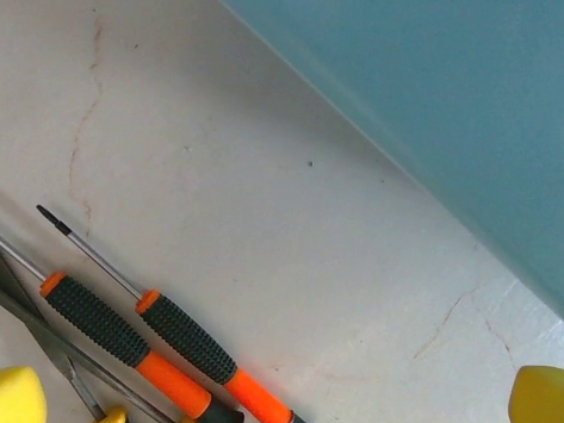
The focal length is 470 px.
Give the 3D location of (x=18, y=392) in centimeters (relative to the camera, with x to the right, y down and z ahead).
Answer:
(-4.9, 3.4, 8.5)

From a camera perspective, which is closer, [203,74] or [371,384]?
[203,74]

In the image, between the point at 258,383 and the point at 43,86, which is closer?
the point at 43,86

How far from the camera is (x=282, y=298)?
0.19 m

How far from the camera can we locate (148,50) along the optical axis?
16.7 cm

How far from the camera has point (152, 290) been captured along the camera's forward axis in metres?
0.18

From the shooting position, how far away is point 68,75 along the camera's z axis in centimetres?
16.4

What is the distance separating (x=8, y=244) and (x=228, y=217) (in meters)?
0.08

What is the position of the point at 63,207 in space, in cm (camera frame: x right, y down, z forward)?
(-8.1, -0.1, 17.1)

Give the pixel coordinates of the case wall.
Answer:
(459, 62)

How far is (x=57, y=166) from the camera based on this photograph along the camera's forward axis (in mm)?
169

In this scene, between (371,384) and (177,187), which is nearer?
(177,187)

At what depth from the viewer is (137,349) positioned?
175 millimetres

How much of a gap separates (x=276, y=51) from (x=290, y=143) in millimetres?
34

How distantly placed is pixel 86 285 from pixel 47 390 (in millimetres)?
47

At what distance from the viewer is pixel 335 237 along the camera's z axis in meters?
0.19

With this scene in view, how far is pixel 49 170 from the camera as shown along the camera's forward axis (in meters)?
0.17

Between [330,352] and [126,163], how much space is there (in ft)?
0.37
